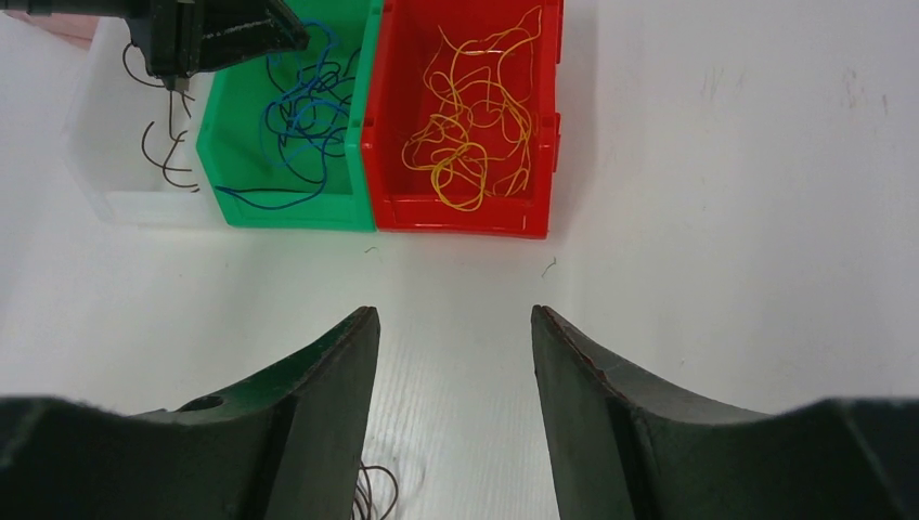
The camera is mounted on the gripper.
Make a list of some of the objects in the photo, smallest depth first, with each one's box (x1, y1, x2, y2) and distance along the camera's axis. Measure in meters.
- yellow string: [402, 6, 542, 211]; 0.335 m
- red plastic bin: [362, 0, 564, 238]; 0.336 m
- green plastic bin: [196, 0, 384, 231]; 0.339 m
- white plastic bin: [63, 18, 225, 227]; 0.376 m
- blue string: [215, 20, 360, 210]; 0.396 m

